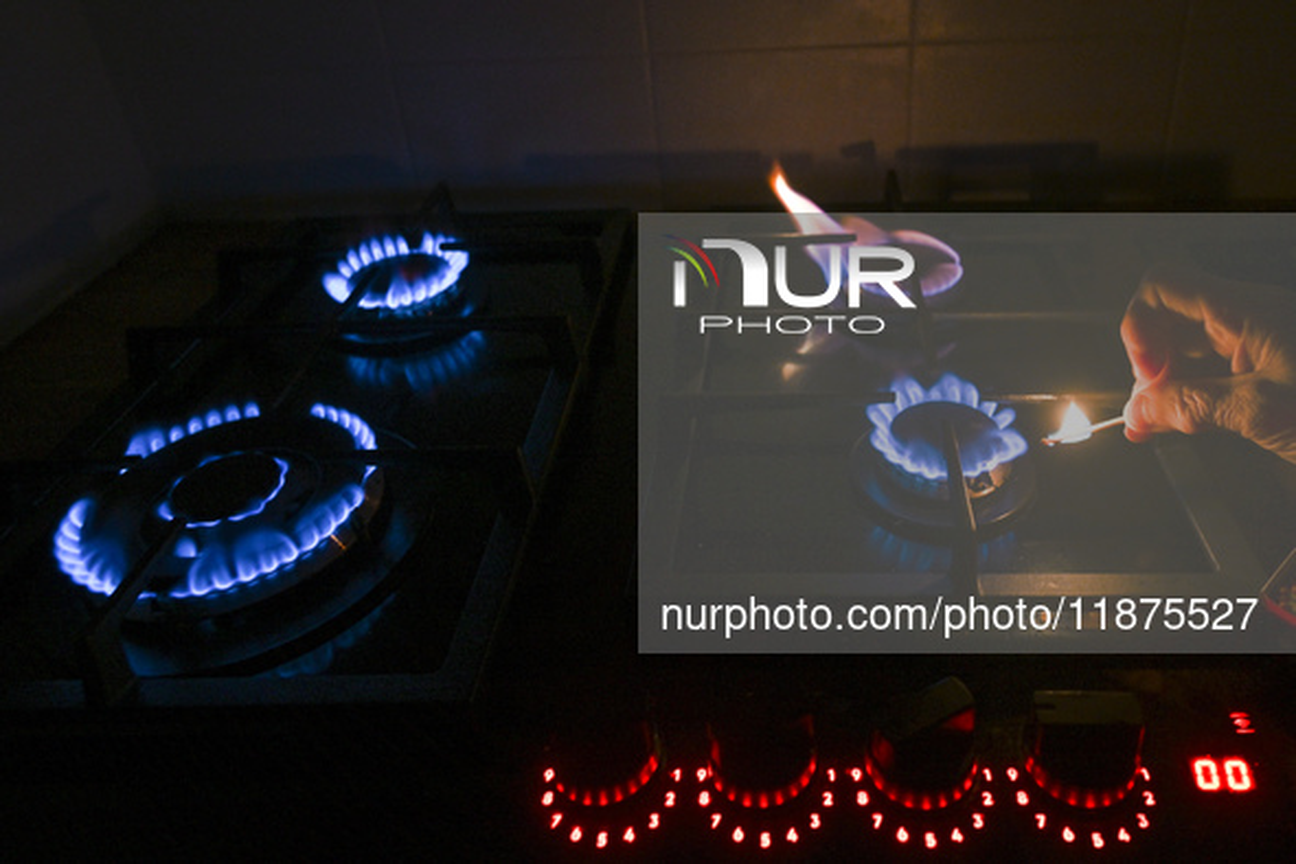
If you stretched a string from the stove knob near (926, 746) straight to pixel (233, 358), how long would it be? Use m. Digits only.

0.422

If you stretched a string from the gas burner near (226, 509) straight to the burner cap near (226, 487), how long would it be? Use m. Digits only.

0.013

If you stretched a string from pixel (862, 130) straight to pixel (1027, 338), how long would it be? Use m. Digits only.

0.183

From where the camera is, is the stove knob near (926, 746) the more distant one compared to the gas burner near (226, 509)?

no

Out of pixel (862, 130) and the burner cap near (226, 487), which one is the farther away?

pixel (862, 130)

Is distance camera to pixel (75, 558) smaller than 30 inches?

yes

